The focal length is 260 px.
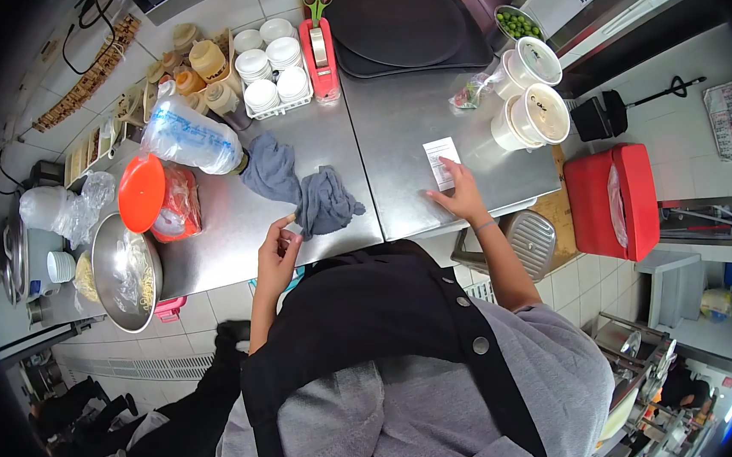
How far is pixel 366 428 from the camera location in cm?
12.9

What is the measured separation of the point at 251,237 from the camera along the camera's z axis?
1.823ft

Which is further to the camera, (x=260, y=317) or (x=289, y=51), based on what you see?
(x=289, y=51)

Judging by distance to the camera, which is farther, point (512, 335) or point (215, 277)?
point (215, 277)

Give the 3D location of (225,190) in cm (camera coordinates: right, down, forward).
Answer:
(-33.1, -8.7, 55.1)

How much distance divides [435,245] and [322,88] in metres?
1.108

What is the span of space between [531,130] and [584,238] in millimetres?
1416

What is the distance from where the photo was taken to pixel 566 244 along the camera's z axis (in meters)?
1.462

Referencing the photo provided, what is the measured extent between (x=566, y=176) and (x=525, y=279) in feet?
5.332

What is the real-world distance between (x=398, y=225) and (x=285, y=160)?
288mm

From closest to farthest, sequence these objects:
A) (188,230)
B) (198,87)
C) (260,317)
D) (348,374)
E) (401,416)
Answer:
(401,416) → (348,374) → (260,317) → (198,87) → (188,230)

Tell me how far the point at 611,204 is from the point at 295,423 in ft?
5.578

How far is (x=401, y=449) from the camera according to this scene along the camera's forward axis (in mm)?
118

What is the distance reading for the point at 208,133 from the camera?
356 mm

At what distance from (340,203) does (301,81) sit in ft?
0.938

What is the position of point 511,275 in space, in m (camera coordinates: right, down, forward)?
(0.243, 0.080, 0.390)

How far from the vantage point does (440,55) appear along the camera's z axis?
57.3cm

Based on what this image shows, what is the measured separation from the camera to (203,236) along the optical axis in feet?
1.825

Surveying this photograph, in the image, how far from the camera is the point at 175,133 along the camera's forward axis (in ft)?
0.943

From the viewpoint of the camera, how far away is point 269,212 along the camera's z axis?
558 millimetres

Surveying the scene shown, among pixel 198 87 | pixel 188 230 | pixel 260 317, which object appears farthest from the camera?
pixel 188 230

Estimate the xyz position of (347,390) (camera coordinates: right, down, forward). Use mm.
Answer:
(-16, 123, 172)
